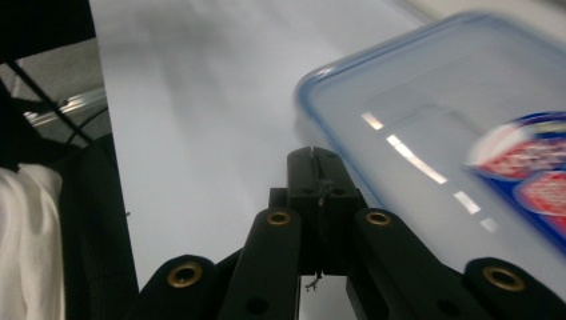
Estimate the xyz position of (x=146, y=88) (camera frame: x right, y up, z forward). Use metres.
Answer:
(-0.113, 0.059, 0.240)

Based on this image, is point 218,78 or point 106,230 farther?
point 218,78

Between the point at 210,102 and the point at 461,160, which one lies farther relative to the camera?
the point at 210,102

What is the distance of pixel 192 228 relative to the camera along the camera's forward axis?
168 millimetres

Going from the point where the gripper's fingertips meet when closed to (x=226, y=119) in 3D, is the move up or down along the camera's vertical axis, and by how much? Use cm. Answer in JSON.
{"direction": "up", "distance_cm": 3.6}

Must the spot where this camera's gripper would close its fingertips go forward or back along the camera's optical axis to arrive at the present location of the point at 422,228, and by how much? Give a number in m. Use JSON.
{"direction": "forward", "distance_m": 0.045}

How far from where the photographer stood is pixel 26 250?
0.545 feet

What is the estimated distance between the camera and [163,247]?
0.536 feet

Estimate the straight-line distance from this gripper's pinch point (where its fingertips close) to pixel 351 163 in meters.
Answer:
0.08

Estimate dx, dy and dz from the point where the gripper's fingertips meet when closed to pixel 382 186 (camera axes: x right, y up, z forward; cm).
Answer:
(5.1, -0.9, 6.2)

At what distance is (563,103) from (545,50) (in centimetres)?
4.8

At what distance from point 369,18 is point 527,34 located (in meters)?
0.12

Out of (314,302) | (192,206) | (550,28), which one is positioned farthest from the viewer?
(550,28)

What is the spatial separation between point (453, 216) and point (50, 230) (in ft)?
0.79

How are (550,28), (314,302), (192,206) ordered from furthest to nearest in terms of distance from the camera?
(550,28) > (192,206) > (314,302)

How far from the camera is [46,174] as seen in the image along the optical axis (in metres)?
0.21

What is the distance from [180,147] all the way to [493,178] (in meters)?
0.20

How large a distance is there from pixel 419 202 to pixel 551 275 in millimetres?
66

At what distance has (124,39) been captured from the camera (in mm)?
282

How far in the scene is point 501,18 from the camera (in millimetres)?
233

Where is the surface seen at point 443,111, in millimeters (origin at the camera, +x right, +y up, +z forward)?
(113, 34, 202)

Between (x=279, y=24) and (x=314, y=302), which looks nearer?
(x=314, y=302)

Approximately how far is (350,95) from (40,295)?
0.744 feet

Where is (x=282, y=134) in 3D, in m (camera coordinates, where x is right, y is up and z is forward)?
(0.000, 0.018, 0.202)

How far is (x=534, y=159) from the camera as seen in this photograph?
17.6cm

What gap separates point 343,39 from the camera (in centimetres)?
25.6

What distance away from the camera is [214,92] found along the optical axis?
231mm
